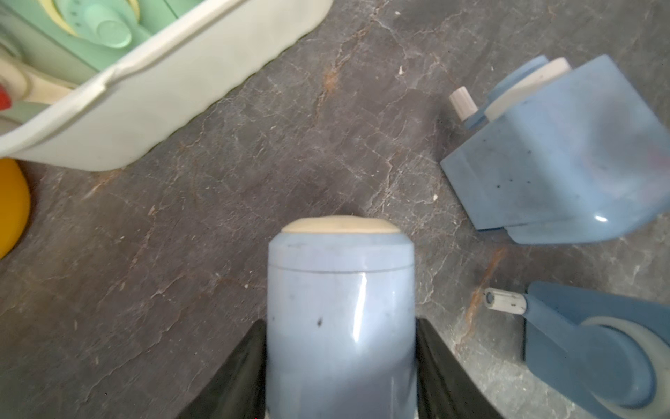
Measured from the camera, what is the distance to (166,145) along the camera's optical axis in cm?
16.2

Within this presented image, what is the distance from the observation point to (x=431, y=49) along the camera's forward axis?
0.601ft

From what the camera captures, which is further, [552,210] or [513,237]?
[513,237]

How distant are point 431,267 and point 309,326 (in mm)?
115

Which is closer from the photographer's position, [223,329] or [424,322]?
[424,322]

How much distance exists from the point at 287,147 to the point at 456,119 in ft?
0.418

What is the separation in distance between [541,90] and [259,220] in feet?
0.522

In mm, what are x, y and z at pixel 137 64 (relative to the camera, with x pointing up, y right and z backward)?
(55, -85, -99)

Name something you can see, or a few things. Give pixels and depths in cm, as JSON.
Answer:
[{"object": "blue pencil sharpener", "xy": [341, 290], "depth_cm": 6.8}]

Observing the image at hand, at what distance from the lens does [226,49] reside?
0.408 feet

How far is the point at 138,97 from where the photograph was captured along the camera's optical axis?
0.369 ft

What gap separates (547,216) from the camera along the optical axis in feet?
0.344

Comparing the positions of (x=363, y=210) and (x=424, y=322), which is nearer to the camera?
(x=424, y=322)

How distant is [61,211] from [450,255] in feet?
0.851

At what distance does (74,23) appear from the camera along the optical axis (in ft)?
0.342

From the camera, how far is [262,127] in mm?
168

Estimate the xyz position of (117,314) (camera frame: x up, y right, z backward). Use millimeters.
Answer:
(-65, -138, -146)

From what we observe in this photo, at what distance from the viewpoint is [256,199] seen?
0.525ft
